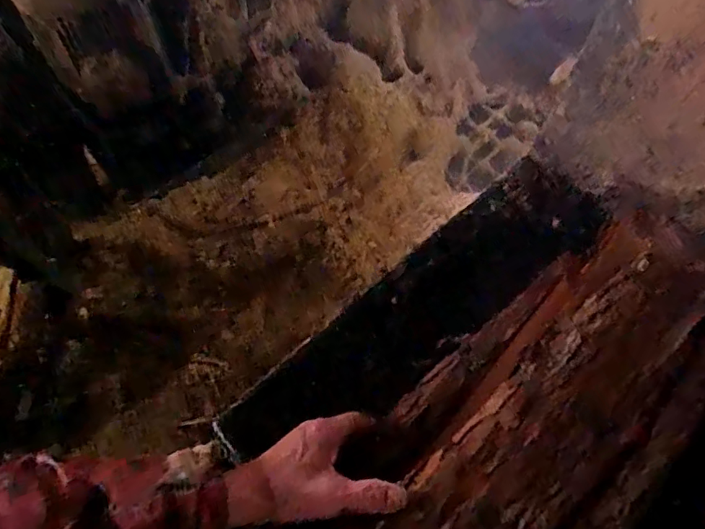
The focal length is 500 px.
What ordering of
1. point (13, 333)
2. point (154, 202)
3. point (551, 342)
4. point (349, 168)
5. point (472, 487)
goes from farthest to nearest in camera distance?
point (349, 168) > point (154, 202) > point (13, 333) > point (551, 342) > point (472, 487)

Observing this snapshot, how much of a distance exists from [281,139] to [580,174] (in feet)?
3.762

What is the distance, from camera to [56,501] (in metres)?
0.335

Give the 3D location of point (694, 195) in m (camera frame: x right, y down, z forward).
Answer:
(0.366, -0.076, 0.552)

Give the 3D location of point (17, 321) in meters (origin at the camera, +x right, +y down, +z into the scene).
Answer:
(-0.797, 0.133, 1.146)

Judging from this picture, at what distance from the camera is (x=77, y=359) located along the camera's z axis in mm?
1284

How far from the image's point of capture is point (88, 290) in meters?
1.331

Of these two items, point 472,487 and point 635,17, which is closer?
point 472,487

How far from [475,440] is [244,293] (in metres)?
1.165

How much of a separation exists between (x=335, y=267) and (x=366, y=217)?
0.197 m

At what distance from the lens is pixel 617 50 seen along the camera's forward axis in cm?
51.5

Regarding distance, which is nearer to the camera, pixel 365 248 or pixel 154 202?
pixel 154 202

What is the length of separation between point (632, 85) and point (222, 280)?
1.220m

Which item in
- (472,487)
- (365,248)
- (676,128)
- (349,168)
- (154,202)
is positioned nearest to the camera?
(472,487)

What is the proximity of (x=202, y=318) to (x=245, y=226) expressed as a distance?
31.0cm

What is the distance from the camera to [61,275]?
1.262 metres

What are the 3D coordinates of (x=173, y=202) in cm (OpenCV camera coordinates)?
(-55.0, -19.1, 148.1)

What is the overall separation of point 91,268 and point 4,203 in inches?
12.58

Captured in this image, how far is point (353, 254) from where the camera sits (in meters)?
1.588

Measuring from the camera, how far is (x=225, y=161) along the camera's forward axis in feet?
5.121

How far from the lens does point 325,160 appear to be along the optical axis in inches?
66.78

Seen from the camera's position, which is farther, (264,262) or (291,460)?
(264,262)

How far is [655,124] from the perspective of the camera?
53.5 centimetres
